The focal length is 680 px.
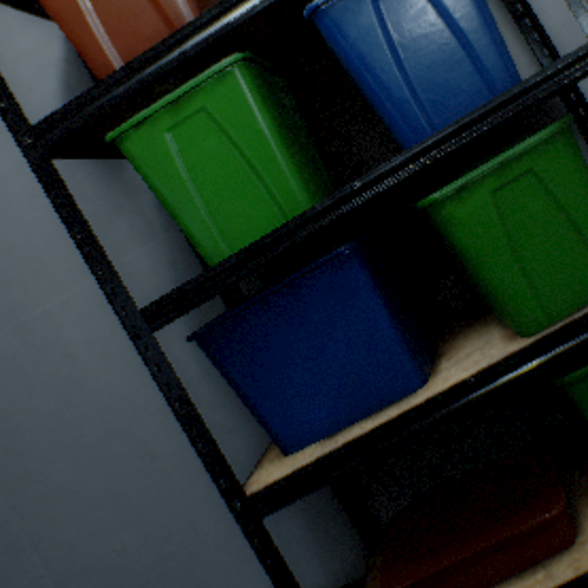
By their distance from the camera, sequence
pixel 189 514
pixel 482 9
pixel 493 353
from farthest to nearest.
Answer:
pixel 189 514 → pixel 493 353 → pixel 482 9

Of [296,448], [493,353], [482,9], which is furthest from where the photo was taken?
[296,448]

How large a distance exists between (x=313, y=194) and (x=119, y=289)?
18.6 inches

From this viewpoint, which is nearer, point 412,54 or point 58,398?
point 412,54

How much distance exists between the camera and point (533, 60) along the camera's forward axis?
1.81 metres

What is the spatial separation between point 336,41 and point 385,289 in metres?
0.56

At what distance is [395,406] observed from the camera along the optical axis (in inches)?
60.4

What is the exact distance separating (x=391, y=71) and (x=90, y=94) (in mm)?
657

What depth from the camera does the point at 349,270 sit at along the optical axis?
1494 mm

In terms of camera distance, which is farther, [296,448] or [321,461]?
[296,448]

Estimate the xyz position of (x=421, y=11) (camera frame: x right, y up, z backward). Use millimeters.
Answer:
(266, 589, -1321)

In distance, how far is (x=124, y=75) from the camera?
146 cm

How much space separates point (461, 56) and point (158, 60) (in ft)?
2.12

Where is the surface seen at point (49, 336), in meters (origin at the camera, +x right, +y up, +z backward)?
(-0.77, -0.11, -2.33)

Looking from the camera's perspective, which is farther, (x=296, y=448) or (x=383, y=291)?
(x=296, y=448)

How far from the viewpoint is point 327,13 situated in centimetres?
135

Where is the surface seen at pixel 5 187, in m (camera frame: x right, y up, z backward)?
(-0.91, 0.36, -2.27)

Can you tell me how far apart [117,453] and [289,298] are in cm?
109

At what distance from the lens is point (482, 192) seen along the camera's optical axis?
4.45ft

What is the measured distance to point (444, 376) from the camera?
1.52 metres

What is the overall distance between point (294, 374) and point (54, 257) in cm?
106

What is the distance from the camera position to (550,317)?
1.40 metres

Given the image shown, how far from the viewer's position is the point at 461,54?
52.5 inches
